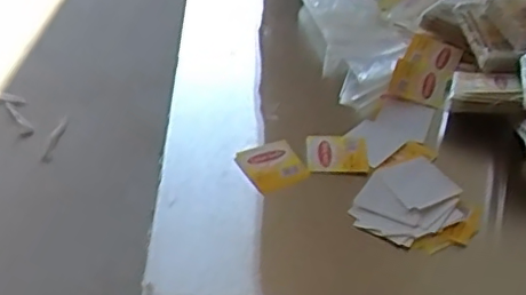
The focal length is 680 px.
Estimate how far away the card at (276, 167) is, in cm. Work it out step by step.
Opposite edges: (244, 175), (297, 155)
Physical size ≈ 4.0 cm
Size in pixels = sqrt((297 - 244)^2 + (175 - 155)^2) = 57 px
Distance = focal length * physical size / size in pixels = 680 * 4.0 / 57 = 47.7 cm
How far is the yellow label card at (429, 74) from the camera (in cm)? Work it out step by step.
Opposite edges: (431, 34), (403, 100)
Physical size ≈ 5.8 cm
Size in pixels = sqrt((431 - 403)^2 + (100 - 34)^2) = 72 px
Distance = focal length * physical size / size in pixels = 680 * 5.8 / 72 = 54.8 cm
